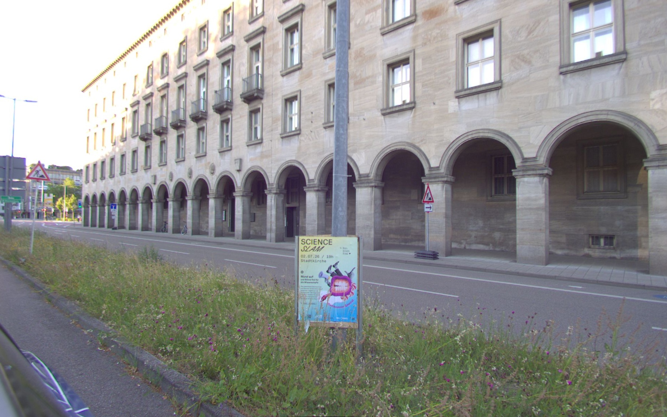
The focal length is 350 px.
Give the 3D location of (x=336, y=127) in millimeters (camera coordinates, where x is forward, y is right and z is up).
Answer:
(3682, 83, 824)

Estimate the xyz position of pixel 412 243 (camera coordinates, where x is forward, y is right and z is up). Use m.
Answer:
(19.02, 4.63, -1.93)

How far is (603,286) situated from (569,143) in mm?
7527

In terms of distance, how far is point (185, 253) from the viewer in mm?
15628

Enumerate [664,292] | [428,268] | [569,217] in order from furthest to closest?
[569,217] → [428,268] → [664,292]

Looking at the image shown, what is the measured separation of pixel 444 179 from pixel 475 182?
3524 mm

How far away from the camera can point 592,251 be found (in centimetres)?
1387

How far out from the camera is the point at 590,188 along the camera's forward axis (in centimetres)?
1424

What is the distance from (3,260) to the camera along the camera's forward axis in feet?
34.1

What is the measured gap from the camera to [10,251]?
11171 millimetres

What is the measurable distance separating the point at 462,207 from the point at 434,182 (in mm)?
3629

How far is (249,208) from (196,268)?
14060 mm

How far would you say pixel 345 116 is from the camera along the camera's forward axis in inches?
144

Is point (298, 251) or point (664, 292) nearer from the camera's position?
point (664, 292)

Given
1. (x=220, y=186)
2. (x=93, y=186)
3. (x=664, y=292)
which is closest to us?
(x=664, y=292)

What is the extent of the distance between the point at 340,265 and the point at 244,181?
1376 cm

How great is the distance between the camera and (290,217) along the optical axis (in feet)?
86.3

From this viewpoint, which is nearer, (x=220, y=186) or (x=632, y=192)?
(x=632, y=192)

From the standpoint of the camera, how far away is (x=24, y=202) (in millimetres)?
23444

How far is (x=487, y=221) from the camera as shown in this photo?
16.6 m

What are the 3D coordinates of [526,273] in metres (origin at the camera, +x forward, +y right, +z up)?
(10.83, 6.18, -2.02)

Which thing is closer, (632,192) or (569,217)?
(632,192)

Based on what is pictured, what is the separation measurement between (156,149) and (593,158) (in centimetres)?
3433
